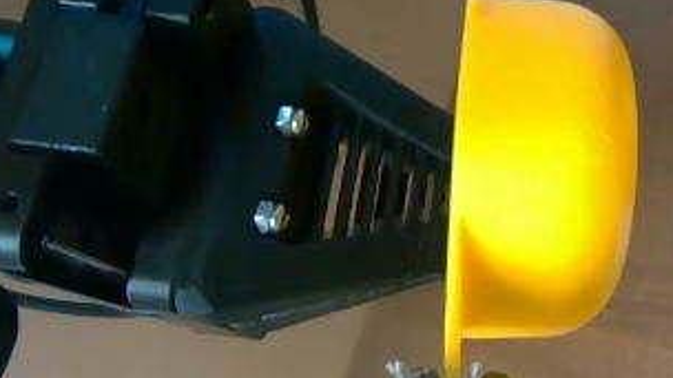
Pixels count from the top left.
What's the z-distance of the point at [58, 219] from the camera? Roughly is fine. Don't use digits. five inches
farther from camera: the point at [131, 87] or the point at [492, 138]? the point at [131, 87]
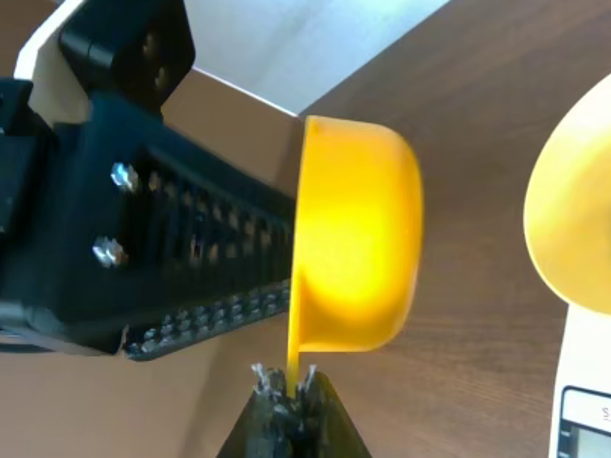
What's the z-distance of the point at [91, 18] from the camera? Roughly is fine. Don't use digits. seven inches
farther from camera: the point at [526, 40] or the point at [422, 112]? the point at [422, 112]
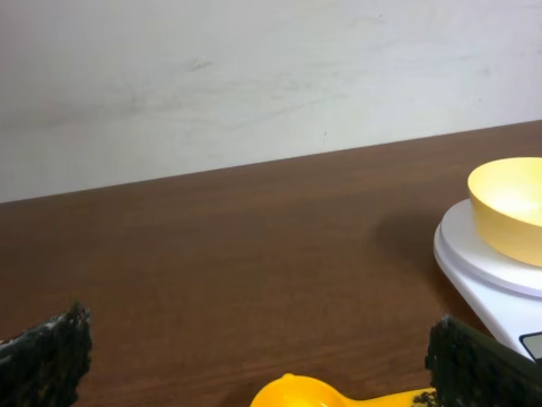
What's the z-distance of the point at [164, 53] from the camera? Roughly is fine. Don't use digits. twenty-one inches
